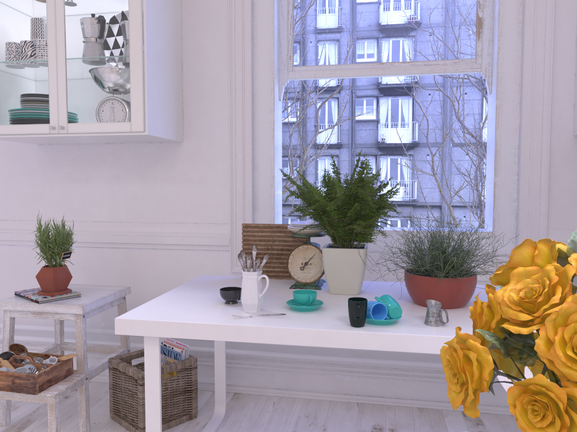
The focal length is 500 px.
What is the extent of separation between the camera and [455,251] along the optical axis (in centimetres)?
176

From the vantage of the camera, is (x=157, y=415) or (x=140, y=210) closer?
(x=157, y=415)

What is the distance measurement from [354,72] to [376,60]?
0.40 ft

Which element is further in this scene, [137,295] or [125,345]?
[137,295]

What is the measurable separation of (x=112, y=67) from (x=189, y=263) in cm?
100

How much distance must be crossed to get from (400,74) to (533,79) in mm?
584

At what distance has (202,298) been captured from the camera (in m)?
1.77

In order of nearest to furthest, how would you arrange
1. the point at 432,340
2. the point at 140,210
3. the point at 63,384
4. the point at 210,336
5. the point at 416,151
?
the point at 432,340, the point at 210,336, the point at 63,384, the point at 140,210, the point at 416,151

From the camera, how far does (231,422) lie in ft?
7.06

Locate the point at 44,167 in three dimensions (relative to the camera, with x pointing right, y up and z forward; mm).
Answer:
(-1297, 259, 2654)

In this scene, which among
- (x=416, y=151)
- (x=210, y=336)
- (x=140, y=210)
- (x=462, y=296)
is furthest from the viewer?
(x=416, y=151)

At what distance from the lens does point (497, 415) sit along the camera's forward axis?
7.26 ft

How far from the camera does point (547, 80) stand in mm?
2164

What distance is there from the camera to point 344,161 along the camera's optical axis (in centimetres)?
567

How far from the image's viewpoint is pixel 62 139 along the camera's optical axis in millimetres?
2347

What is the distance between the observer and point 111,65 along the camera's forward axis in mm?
2122

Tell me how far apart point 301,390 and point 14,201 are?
1.82 metres

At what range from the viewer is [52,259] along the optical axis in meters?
2.11

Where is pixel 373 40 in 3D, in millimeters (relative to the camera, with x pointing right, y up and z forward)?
(415, 861, 2443)

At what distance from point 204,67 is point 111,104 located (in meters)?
0.54

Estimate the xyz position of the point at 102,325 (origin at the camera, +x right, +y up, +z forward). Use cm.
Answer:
(-99, -58, 265)

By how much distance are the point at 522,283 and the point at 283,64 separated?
7.29ft

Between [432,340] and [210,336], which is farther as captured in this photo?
[210,336]
